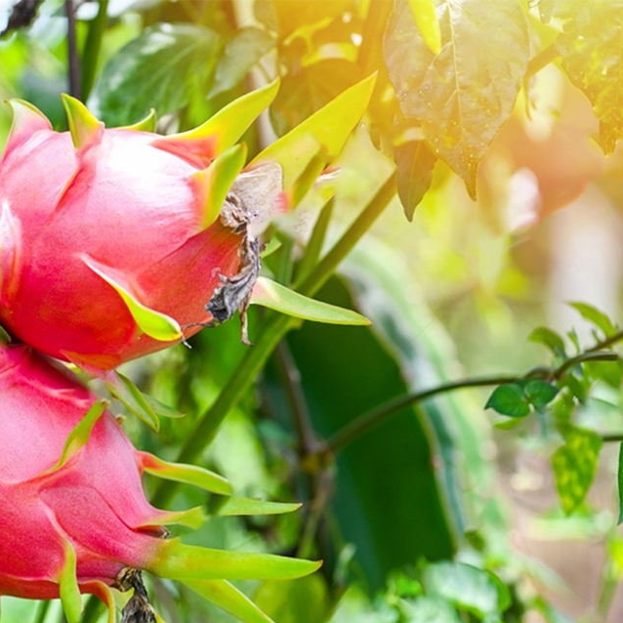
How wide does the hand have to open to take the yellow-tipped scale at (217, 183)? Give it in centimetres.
1.3
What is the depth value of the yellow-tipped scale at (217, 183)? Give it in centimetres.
49.5
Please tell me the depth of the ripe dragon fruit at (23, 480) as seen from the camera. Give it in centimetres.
51.2
